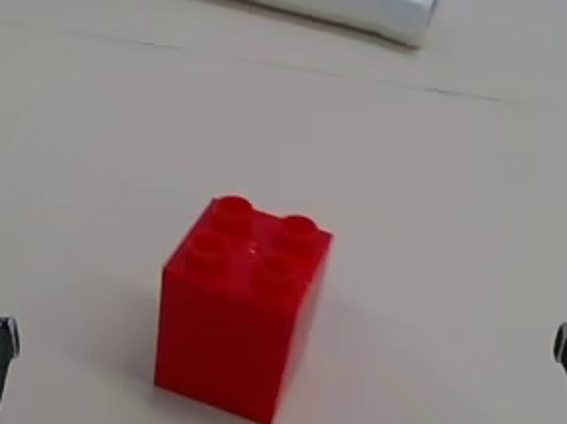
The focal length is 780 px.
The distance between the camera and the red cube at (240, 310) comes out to 156 millimetres.
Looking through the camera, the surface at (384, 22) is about 359 millimetres away.
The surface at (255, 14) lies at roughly 366 millimetres from the camera.
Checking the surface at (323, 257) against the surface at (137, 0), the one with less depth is the surface at (323, 257).
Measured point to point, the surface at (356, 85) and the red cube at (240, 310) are 179 millimetres apart.
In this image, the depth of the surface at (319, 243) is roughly 169 millimetres.
